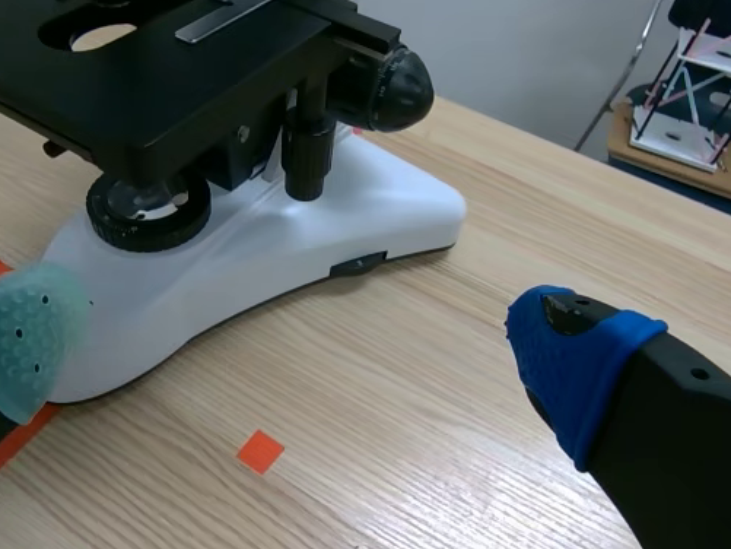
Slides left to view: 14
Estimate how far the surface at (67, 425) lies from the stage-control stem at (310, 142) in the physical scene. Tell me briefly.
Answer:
~20.0 cm
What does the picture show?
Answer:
It shows a close view of a microscope on a wooden table, with gripper fingers at the left and right edges.
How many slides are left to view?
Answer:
There are 14 slides left to view.
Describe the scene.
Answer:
A microscope with a white base and a black stage stands on a light wood-grain table. A black gripper finger with a blue rubbery cover reaches in from the right, and a pale teal fingertip shows at the left edge. There are bits of orange-red tape on the table, and some items stand near a grey wall in the background.
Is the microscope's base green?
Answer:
No, it's white.
